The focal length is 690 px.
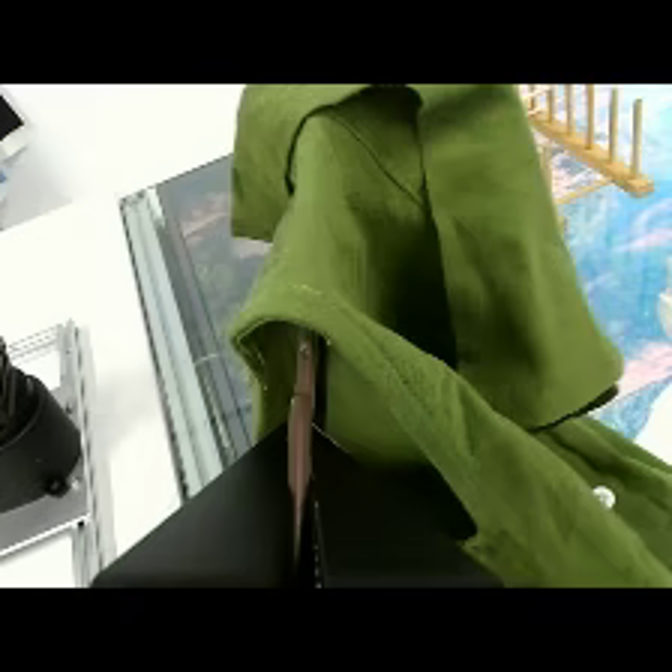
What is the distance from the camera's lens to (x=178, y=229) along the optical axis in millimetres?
981

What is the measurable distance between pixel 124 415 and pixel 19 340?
0.255 meters

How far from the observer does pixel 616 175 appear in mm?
767

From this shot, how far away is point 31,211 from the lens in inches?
46.88

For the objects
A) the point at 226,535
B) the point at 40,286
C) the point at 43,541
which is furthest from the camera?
the point at 40,286

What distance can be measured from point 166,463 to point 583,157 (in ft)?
1.935

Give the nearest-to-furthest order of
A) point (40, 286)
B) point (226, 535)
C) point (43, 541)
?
point (226, 535)
point (43, 541)
point (40, 286)

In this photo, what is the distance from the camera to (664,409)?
53.7cm

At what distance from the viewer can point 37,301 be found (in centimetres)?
95.0

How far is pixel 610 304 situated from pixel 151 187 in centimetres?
73.9

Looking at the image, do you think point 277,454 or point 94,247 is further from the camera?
point 94,247

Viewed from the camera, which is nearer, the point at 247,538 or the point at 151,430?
the point at 247,538

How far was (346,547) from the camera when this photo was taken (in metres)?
0.101

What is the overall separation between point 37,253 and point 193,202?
25.5 centimetres

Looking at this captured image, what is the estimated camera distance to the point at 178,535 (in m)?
0.110

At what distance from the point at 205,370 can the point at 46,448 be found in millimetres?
184

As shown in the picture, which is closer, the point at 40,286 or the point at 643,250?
the point at 643,250

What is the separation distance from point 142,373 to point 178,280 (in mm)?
168

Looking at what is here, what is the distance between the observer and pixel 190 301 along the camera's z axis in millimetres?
844

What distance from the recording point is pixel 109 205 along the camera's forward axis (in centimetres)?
110.1

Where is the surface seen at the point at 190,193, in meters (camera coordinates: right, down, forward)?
(-0.154, -0.273, 1.052)

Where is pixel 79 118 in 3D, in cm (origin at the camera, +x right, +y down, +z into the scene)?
(-33.4, -40.1, 108.8)

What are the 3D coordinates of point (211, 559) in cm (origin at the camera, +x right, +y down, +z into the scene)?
(-1.2, 2.8, 10.2)
